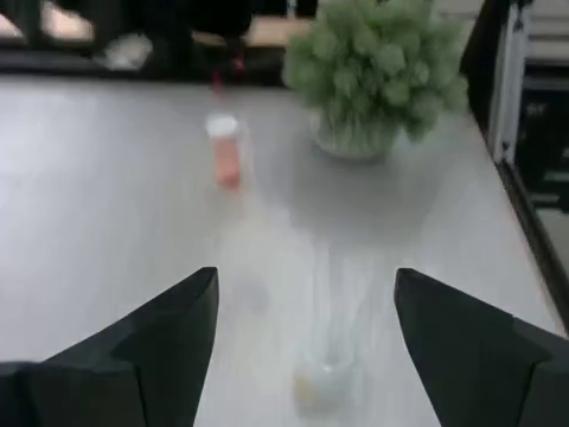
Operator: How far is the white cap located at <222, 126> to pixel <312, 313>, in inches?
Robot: ~6.6 inches
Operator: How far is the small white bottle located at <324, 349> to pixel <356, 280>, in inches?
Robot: ~2.4 inches
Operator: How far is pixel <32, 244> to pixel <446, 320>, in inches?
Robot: ~13.2 inches
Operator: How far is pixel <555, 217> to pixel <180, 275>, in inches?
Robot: ~24.1 inches
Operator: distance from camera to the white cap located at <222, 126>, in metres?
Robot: Somewhere near 0.322 metres.
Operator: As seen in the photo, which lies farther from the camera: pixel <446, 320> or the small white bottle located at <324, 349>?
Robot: The small white bottle located at <324, 349> is further.
